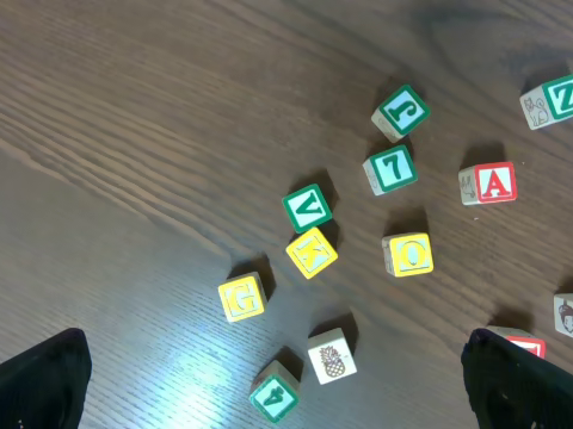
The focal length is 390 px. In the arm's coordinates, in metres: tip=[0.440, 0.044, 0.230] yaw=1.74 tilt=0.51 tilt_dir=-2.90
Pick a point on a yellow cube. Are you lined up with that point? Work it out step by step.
Yellow cube: at (313, 255)
Going straight down, the gripper lands at: (282, 268)
Error right in the picture ≈ 0.025 m
Error up in the picture ≈ 0.013 m
Picture right, in the arm's axes = (cos(yaw), sin(yaw)) = (cos(1.74), sin(1.74)) = (-0.168, 0.986)
Picture up, in the arm's axes = (-sin(yaw), cos(yaw)) = (-0.986, -0.168)
Move = error right × picture right + error up × picture up = 0.025 × (-0.168, 0.986) + 0.013 × (-0.986, -0.168) = (-0.017, 0.022) m
Goal = tip + move = (0.440, 0.044) + (-0.017, 0.022) = (0.423, 0.066) m
Distance to move = √((-0.017)² + 0.022²) = 0.028 m
Lined up (within 0.02 m)? 0.028 ≥ 0.02, so no
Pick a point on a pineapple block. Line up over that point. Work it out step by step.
Pineapple block: at (330, 352)
Going straight down, the gripper lands at: (282, 268)
Error right in the picture ≈ 0.037 m
Error up in the picture ≈ -0.060 m
Picture right, in the arm's axes = (cos(yaw), sin(yaw)) = (cos(1.74), sin(1.74)) = (-0.168, 0.986)
Picture up, in the arm's axes = (-sin(yaw), cos(yaw)) = (-0.986, -0.168)
Move = error right × picture right + error up × picture up = 0.037 × (-0.168, 0.986) + (-0.060) × (-0.986, -0.168) = (0.053, 0.047) m
Goal = tip + move = (0.440, 0.044) + (0.053, 0.047) = (0.493, 0.091) m
Distance to move = √(0.053² + 0.047²) = 0.071 m
Lined up before the move (within 0.02 m)? 0.071 ≥ 0.02, so no
